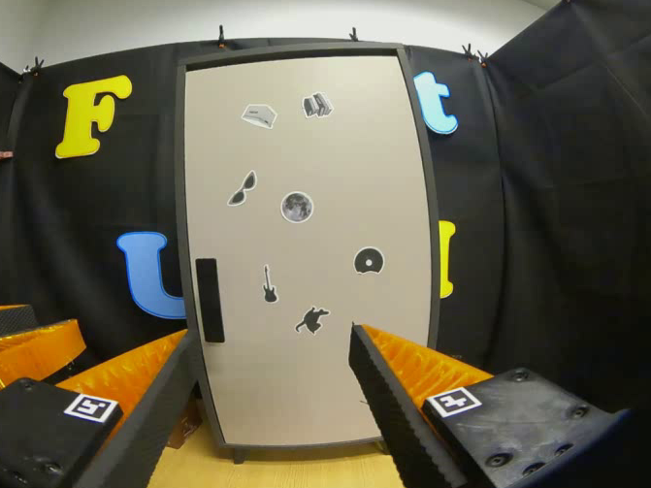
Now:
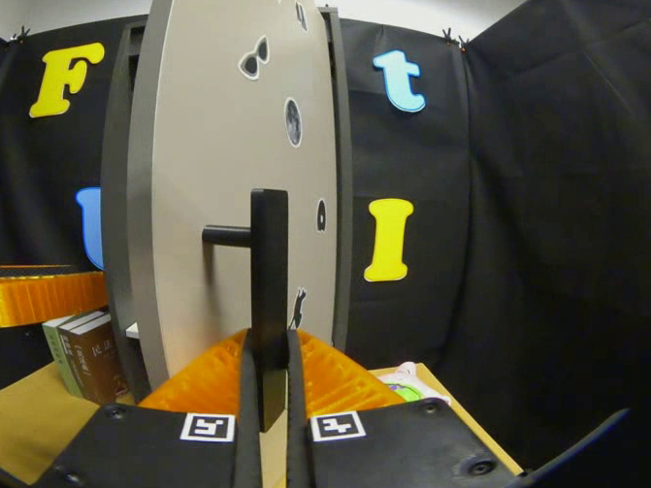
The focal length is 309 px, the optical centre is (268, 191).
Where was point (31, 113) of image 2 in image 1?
[57, 153]
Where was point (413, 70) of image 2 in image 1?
[443, 91]
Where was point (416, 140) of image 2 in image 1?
[452, 160]
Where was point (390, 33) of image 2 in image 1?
[416, 54]
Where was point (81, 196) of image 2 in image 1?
[123, 241]
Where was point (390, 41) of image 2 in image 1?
[417, 62]
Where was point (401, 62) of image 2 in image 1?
[431, 84]
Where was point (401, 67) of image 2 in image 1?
[432, 89]
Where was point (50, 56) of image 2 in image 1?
[72, 91]
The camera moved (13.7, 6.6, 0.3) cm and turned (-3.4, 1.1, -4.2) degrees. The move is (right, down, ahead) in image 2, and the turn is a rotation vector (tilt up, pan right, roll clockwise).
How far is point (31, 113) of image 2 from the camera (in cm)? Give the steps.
In image 1: (57, 153)
Lens distortion: too large to triangulate
Estimated depth ≈ 83.9 cm
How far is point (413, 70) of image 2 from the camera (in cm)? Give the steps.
In image 1: (443, 91)
Lens distortion: too large to triangulate
Estimated depth ≈ 93.6 cm
